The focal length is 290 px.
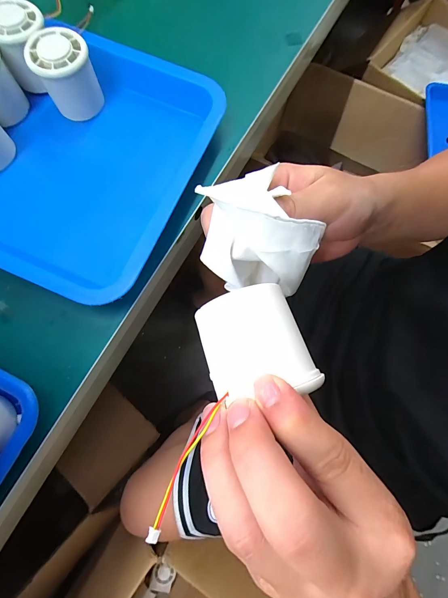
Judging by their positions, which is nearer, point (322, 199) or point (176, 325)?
point (322, 199)

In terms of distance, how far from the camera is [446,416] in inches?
9.60

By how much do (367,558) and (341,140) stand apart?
97.8 cm

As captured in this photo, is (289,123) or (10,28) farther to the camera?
(289,123)

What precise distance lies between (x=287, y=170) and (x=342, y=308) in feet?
0.859

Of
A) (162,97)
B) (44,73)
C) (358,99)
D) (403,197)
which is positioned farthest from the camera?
(358,99)

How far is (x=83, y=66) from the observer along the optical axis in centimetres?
27.4

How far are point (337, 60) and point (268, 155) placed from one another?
348 millimetres

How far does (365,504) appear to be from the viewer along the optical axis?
11.2 cm

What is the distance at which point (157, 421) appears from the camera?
87.1 centimetres

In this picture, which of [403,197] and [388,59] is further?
[388,59]

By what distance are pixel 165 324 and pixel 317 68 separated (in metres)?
0.819

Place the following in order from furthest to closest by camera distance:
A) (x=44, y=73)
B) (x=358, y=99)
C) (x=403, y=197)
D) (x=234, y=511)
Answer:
(x=358, y=99) > (x=44, y=73) > (x=403, y=197) > (x=234, y=511)

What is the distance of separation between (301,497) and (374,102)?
958 millimetres

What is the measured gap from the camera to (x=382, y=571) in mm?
106

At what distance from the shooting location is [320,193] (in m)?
0.176

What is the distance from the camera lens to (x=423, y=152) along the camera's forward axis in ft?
2.789

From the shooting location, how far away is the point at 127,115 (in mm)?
336

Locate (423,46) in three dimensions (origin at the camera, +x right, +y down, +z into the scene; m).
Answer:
(0.650, -0.823, 0.948)

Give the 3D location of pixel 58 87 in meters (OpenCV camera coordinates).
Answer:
(-0.160, -0.205, 0.282)

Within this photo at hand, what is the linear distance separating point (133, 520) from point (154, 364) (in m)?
0.515

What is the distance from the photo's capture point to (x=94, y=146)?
0.340m

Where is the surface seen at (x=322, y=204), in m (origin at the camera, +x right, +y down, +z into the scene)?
(0.060, -0.057, 0.176)
